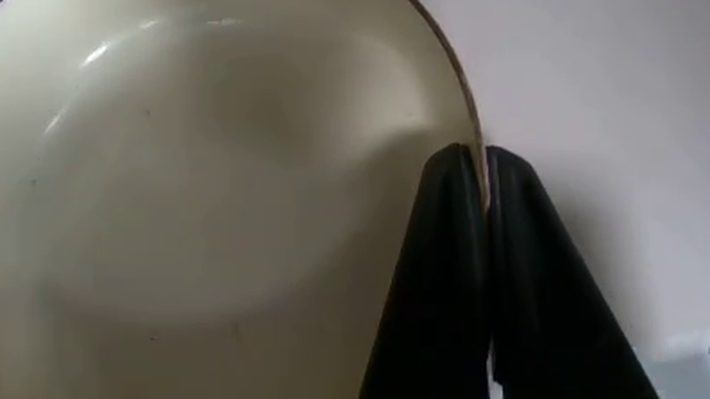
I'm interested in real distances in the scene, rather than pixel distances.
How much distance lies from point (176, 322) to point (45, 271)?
42 millimetres

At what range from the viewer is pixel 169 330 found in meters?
0.175

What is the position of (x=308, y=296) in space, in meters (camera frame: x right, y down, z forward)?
(-0.012, 0.027, 0.168)

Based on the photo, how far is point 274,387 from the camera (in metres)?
0.164

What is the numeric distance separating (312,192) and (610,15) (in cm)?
9.9

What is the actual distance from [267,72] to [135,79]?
42 mm

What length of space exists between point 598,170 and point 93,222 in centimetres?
14.7

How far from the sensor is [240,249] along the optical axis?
176 mm

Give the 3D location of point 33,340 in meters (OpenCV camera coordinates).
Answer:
(-0.089, 0.039, 0.177)

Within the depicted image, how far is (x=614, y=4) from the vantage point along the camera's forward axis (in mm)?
157

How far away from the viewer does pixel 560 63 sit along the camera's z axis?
0.157 m

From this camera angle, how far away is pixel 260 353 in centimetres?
16.8

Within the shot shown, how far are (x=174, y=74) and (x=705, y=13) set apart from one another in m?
0.156

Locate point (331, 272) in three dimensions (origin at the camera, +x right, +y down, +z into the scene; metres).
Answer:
(-0.006, 0.020, 0.166)

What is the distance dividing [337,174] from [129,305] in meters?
0.070

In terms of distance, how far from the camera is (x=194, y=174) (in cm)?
18.3

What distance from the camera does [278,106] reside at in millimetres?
177

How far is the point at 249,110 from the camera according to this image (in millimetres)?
180
